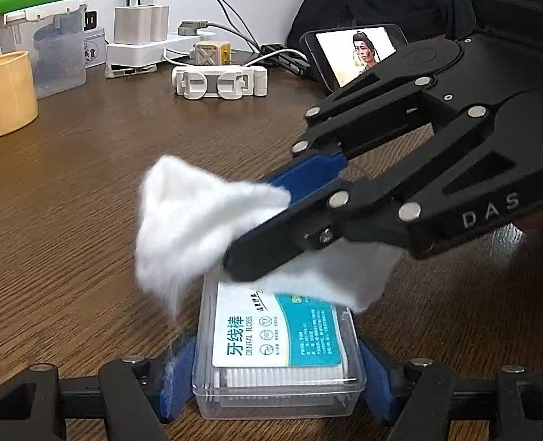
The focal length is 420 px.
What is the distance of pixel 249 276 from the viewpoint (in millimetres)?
153

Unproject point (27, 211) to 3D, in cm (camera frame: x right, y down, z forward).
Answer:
(-16.5, -0.7, 25.3)

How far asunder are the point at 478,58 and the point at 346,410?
0.157 m

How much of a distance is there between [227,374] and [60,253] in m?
0.141

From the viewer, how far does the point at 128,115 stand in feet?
1.326

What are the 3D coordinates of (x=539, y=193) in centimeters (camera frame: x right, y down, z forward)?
(7.8, -0.9, 10.6)

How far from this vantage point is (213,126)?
37.8 centimetres

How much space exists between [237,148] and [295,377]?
239mm

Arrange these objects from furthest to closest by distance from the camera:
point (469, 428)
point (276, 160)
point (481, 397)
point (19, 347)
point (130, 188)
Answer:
point (276, 160)
point (130, 188)
point (19, 347)
point (469, 428)
point (481, 397)

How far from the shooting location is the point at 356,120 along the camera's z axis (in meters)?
0.172

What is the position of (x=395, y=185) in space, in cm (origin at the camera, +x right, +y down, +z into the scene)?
(3.9, -1.1, 13.1)

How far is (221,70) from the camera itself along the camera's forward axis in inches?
17.18

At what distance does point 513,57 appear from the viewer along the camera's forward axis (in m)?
0.153

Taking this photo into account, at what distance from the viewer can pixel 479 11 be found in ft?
0.562

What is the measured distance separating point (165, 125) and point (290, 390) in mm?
313

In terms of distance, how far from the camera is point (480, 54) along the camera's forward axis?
166mm

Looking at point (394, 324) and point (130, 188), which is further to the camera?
point (130, 188)

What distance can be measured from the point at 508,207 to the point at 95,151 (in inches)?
12.38

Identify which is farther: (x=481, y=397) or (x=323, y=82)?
(x=323, y=82)

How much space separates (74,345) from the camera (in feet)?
0.537

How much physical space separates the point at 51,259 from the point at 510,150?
0.730 feet

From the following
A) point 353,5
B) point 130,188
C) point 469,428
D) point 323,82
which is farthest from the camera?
point 353,5

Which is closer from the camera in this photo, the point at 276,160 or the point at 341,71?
the point at 276,160
